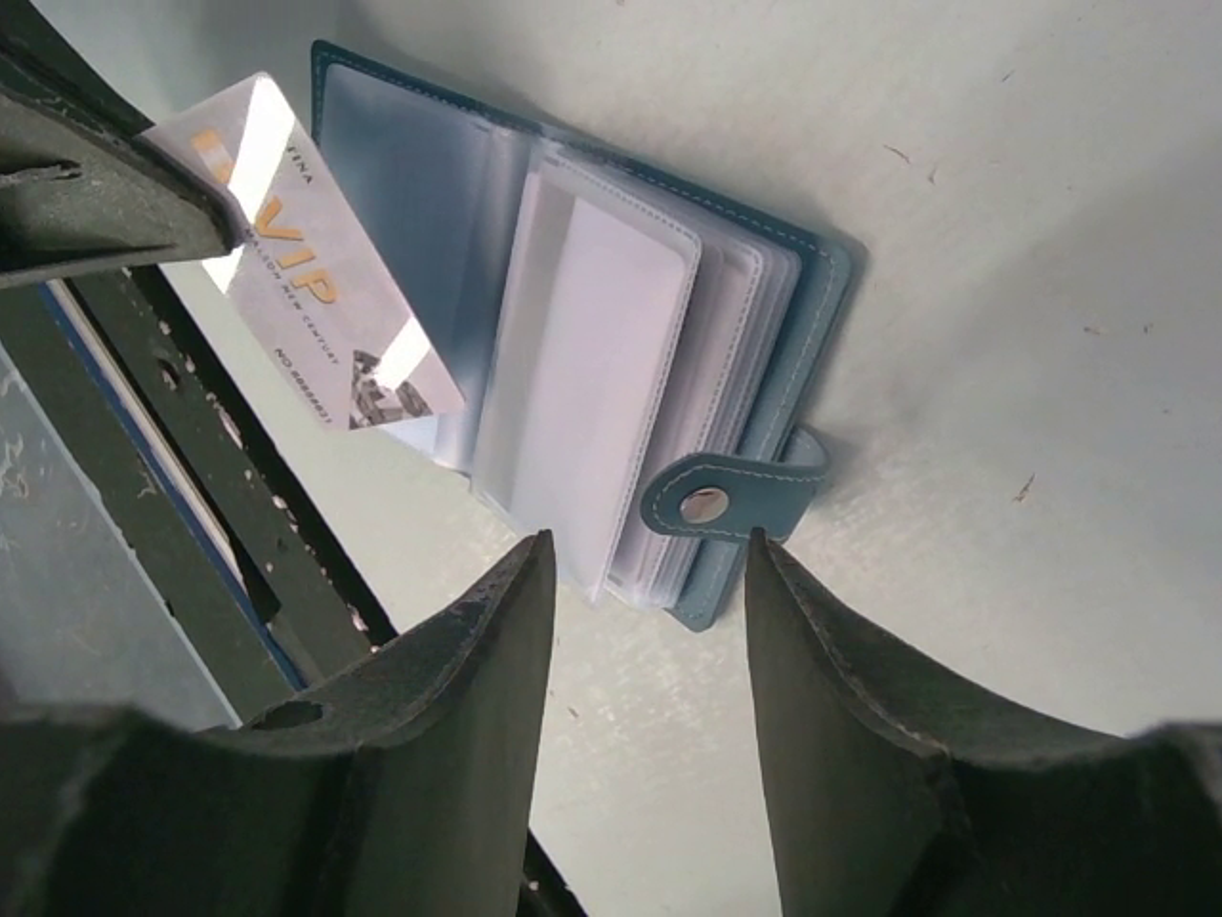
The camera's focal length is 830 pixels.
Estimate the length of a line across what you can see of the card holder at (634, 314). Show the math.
Real size ≈ 9.6 cm
Edge pixels: (475, 488), (614, 152)
Size in the image = √((614 − 475)² + (488 − 152)²) = 364 px
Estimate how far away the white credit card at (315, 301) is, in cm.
18.8
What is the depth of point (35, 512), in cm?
42.2
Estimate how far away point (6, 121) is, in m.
0.184
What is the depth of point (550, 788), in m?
0.273
